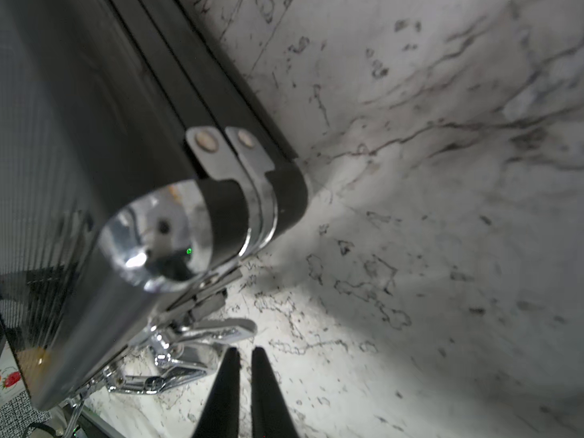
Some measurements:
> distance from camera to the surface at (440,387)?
approx. 9.6 centimeters
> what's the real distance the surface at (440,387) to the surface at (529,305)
approx. 3.6 centimeters
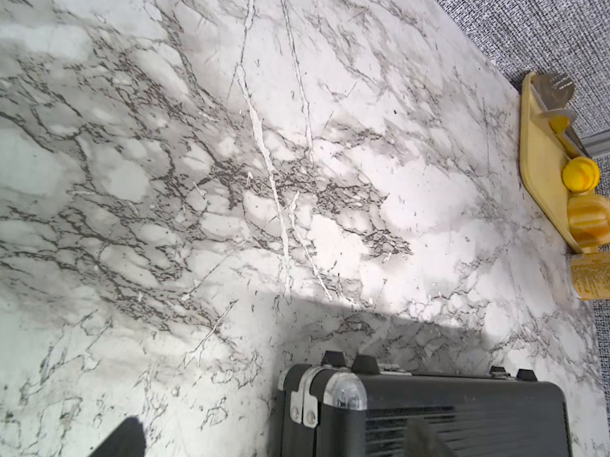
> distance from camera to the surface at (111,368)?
approx. 15.1 centimeters
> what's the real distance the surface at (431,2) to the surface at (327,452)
approx. 46.6 centimeters
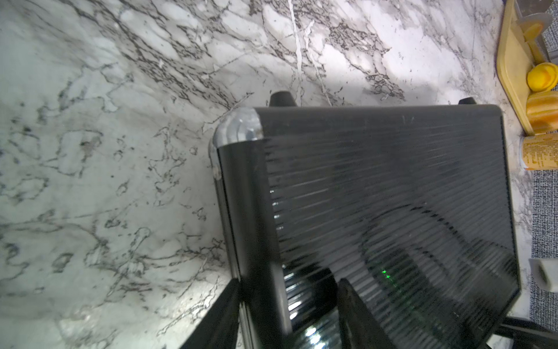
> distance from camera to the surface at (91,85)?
approx. 9.5 centimeters
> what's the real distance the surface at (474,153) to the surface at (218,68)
approx. 20.8 centimeters
